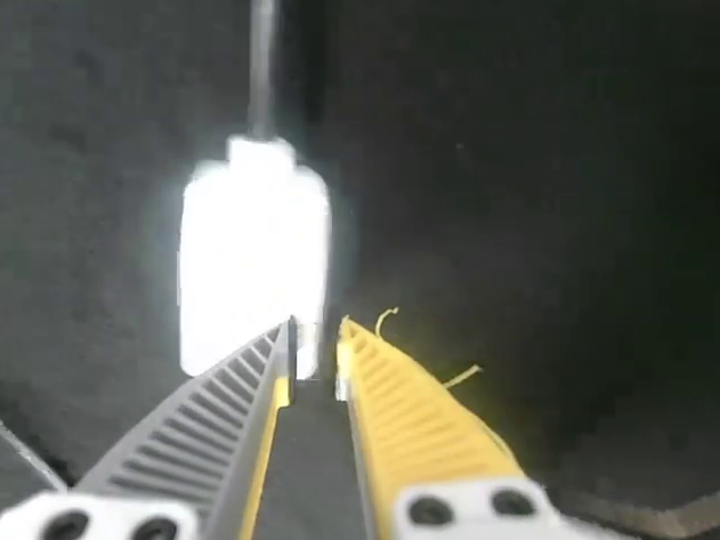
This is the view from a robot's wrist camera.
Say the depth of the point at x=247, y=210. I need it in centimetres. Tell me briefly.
The point at x=247, y=210 is at a depth of 11.3 cm.

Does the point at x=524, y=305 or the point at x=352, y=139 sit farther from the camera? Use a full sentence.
Ranking the point at x=524, y=305 and the point at x=352, y=139 by depth, the farther comes out as the point at x=524, y=305.

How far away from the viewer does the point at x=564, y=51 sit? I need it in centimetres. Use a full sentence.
The point at x=564, y=51 lies at roughly 11.5 cm from the camera.

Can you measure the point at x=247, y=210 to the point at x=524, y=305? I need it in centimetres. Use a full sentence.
Going straight from the point at x=247, y=210 to the point at x=524, y=305 covers 7.9 cm.

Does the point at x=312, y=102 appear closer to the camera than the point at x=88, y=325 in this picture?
Yes.

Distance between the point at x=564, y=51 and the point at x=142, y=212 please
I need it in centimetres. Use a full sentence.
In the real scene, the point at x=564, y=51 and the point at x=142, y=212 are separated by 10.4 cm, point to point.

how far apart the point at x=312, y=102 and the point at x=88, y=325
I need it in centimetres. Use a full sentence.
In the real scene, the point at x=312, y=102 and the point at x=88, y=325 are separated by 8.4 cm, point to point.

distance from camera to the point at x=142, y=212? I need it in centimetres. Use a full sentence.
The image puts the point at x=142, y=212 at a depth of 12.5 cm.

